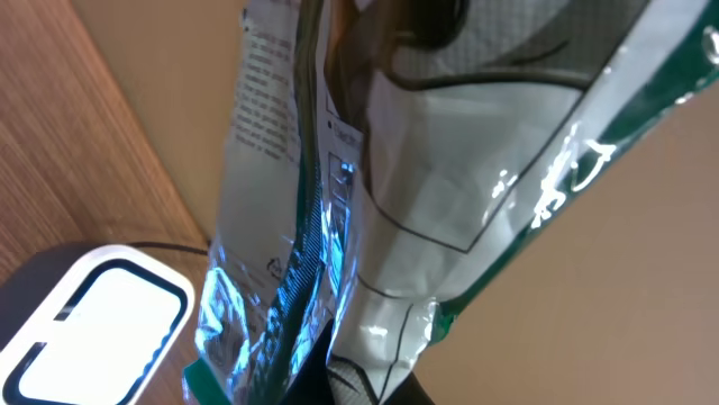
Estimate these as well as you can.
<question>Tell me how far into the scene the surface at x=715, y=298 sits, measured from the camera.
a) 264 millimeters
b) 419 millimeters</question>
<answer>a) 264 millimeters</answer>
<question>Tell me how far into the scene the surface at x=695, y=168 sits, measured from the camera.
a) 127 millimeters
b) 393 millimeters
c) 223 millimeters
d) 691 millimeters</question>
<answer>c) 223 millimeters</answer>
<question>Tell me how far into the scene the surface at x=201, y=179 sits, measured from the camera.
a) 350 millimeters
b) 159 millimeters</question>
<answer>a) 350 millimeters</answer>
